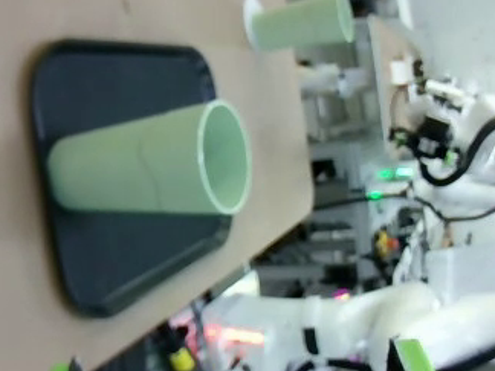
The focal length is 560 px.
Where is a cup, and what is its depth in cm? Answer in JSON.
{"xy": [182, 161], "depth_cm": 38.9}
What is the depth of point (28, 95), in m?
0.464
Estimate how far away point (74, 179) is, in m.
0.453
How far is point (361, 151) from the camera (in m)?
2.258
